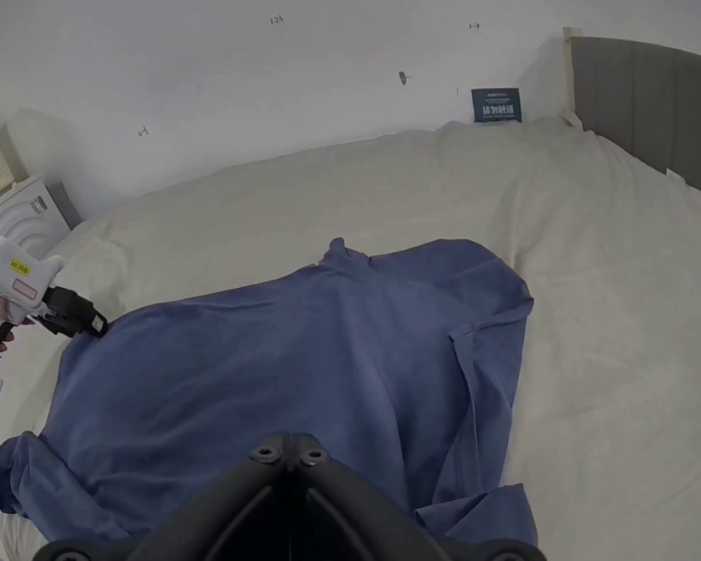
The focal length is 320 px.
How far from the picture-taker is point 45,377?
311 millimetres

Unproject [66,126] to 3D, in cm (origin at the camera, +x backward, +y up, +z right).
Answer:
(-90.7, 74.0, -122.4)

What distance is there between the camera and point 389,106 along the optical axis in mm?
945

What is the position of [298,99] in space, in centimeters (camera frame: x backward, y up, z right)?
(-93.5, 60.5, -14.8)

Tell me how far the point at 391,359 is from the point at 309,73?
975 mm

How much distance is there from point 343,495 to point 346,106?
1081 mm

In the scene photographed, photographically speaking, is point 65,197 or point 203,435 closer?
point 203,435

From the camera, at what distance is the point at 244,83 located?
35.23 inches

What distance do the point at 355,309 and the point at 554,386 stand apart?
7.81 inches

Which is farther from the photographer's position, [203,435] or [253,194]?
[253,194]

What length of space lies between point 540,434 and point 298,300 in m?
0.269

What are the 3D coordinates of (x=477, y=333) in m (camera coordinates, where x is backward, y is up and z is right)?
(-0.259, -0.044, 0.111)

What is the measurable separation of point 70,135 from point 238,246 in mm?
1299

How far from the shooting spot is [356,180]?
0.637 meters

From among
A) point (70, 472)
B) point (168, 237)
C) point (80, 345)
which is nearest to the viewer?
point (70, 472)

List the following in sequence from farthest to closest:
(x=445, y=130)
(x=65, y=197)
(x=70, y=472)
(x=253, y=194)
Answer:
(x=65, y=197) → (x=445, y=130) → (x=253, y=194) → (x=70, y=472)

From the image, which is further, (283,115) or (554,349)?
(283,115)

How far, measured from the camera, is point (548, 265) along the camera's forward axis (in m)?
0.329

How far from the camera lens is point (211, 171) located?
109.2 cm

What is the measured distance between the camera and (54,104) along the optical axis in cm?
83.0

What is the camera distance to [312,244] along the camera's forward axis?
0.457 m

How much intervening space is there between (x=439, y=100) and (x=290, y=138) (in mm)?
520

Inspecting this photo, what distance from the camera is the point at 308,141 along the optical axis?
102.5cm
